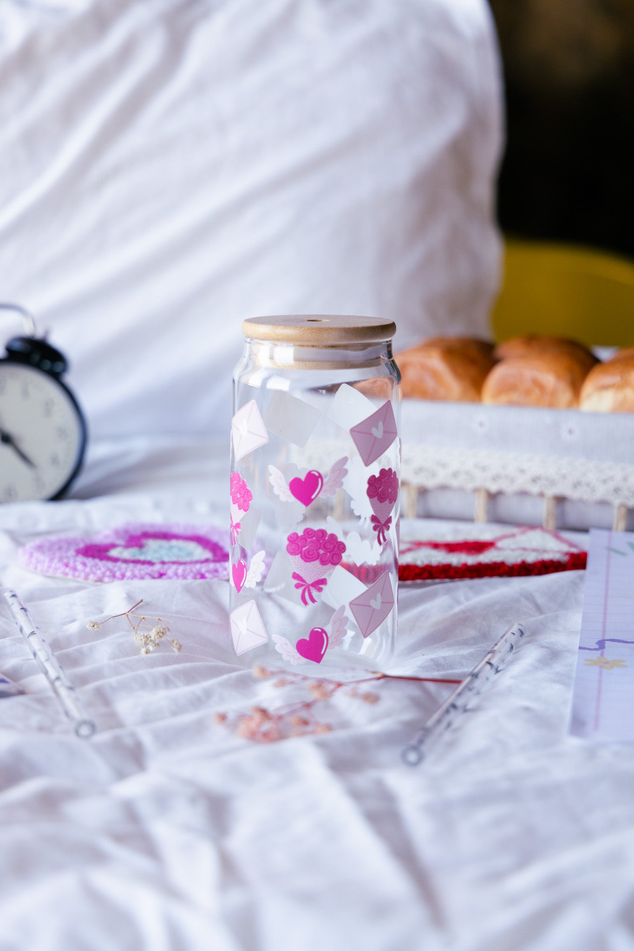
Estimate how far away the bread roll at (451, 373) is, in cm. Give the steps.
Edges: (395, 359), (495, 362)
Physical span: about 11.6 cm
Span in pixels = sqrt((495 - 395)^2 + (362 - 359)^2) = 100 px
Focal length: about 870 px
Distance from the camera = focal length * physical span / span in pixels = 870 * 11.6 / 100 = 100.9 cm
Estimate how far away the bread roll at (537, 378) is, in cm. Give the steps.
Edges: (488, 373), (584, 378)
Physical span: about 10.6 cm
Span in pixels = sqrt((584 - 488)^2 + (378 - 373)^2) = 96 px
Distance from the camera = focal length * physical span / span in pixels = 870 * 10.6 / 96 = 96.1 cm
